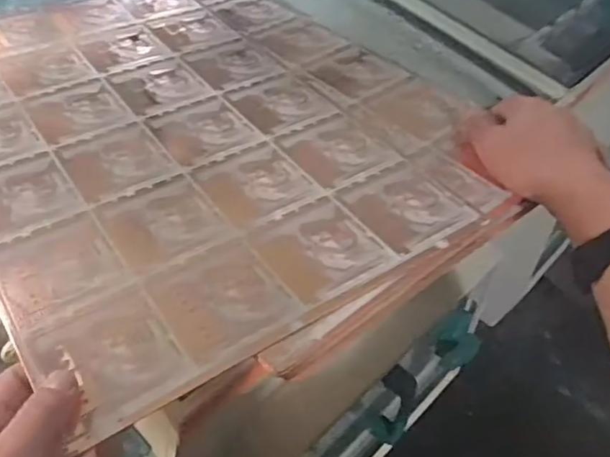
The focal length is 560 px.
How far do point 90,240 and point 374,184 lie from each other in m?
0.23

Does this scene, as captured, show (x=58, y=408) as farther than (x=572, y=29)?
No

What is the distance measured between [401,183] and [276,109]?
0.14m

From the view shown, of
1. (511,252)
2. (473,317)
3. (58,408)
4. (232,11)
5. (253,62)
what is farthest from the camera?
(511,252)

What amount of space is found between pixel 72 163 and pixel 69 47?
0.18 meters

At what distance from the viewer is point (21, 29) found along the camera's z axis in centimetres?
57.9

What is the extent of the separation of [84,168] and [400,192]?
0.850ft

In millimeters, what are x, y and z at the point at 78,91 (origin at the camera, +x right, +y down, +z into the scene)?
(-215, -130, 520)

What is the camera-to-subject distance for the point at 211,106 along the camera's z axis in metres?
0.53

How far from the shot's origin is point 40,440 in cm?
28.3

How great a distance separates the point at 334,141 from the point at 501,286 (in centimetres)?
70.5

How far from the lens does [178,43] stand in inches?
23.58

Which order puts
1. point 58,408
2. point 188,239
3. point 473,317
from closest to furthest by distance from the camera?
point 58,408 → point 188,239 → point 473,317

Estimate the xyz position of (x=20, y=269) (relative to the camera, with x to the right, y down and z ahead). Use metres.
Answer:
(-0.199, 0.028, 0.373)

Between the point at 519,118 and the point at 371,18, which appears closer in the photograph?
the point at 519,118

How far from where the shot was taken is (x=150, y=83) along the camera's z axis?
1.782 ft

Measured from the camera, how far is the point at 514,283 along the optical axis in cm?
107.3

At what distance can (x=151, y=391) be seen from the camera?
0.32m

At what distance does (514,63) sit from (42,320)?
0.66m

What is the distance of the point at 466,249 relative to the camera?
45.1cm

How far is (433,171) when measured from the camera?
493 mm

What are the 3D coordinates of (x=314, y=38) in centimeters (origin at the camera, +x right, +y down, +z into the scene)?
(0.8, -20.8, 63.7)

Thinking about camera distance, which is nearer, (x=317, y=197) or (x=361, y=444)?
(x=317, y=197)
